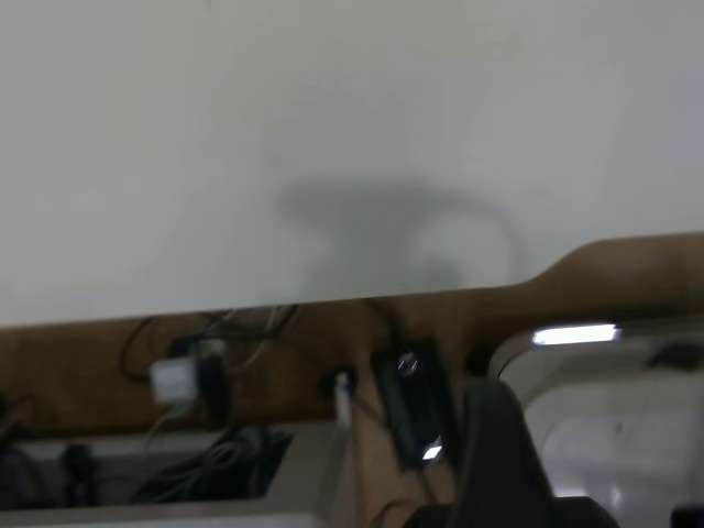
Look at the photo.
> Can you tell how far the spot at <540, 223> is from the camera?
Approximately 0.450m.
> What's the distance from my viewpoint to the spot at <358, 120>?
Approximately 0.454m.
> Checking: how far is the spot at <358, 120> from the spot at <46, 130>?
Approximately 0.218m.
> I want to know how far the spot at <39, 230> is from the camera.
Approximately 0.485m.
